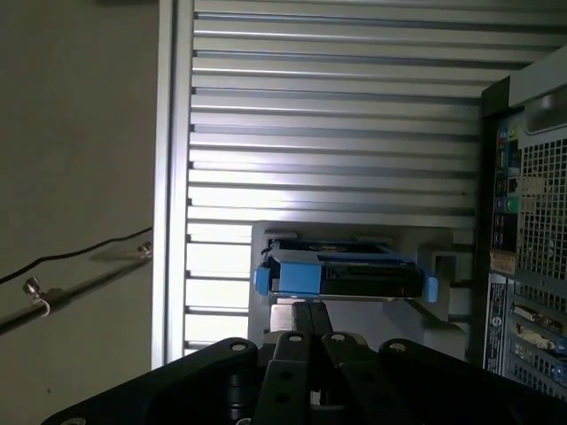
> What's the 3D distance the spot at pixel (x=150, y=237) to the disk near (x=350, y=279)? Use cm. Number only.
105.2
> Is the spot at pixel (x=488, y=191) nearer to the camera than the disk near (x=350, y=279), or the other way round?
disk near (x=350, y=279)
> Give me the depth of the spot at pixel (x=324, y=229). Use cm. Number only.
37.8
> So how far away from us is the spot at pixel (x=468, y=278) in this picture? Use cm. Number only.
38.0
